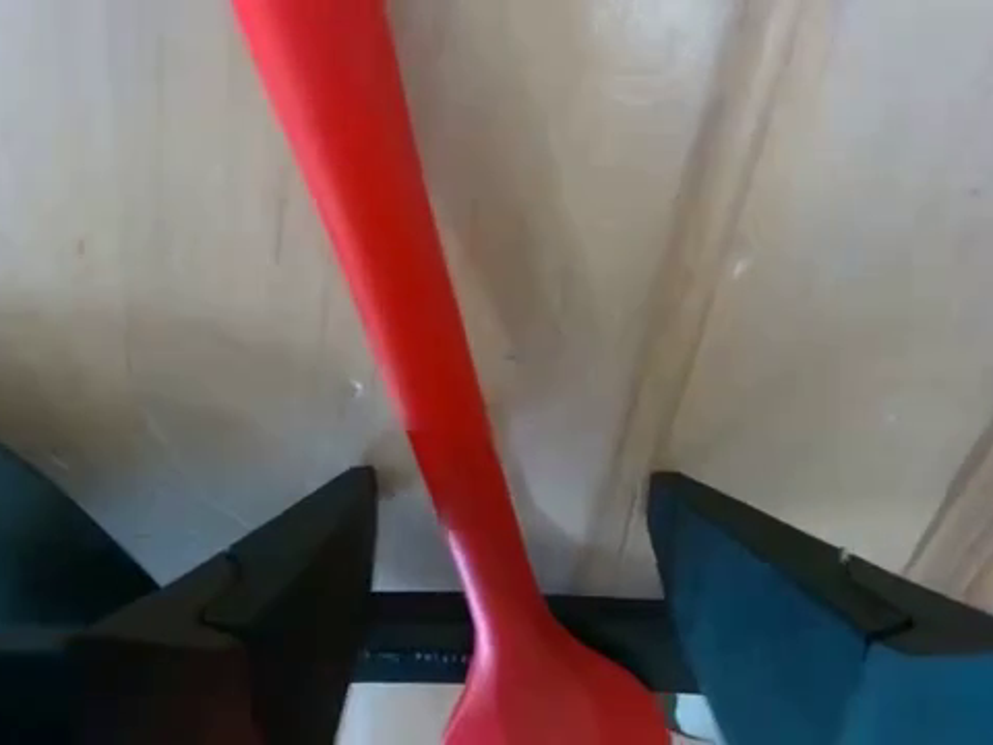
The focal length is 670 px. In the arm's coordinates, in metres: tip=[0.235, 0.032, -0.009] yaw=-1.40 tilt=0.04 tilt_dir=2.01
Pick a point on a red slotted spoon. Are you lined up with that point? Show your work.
Red slotted spoon: at (547, 694)
Spot straight below the gripper: (516, 495)
Error right in the picture ≈ 0.005 m
Error up in the picture ≈ -0.025 m
Picture right, in the arm's axes = (cos(yaw), sin(yaw)) = (cos(-1.40), sin(-1.40)) = (0.170, -0.985)
Picture up, in the arm's axes = (-sin(yaw), cos(yaw)) = (0.985, 0.170)
Move = error right · picture right + error up · picture up = 0.005 · (0.170, -0.985) + (-0.025) · (0.985, 0.170) = (-0.024, -0.009) m
Goal = tip + move = (0.235, 0.032) + (-0.024, -0.009) = (0.211, 0.023) m
Distance to move = √((-0.024)² + (-0.009)²) = 0.026 m
Lined up (within 0.02 m)? 0.026 ≥ 0.02, so no
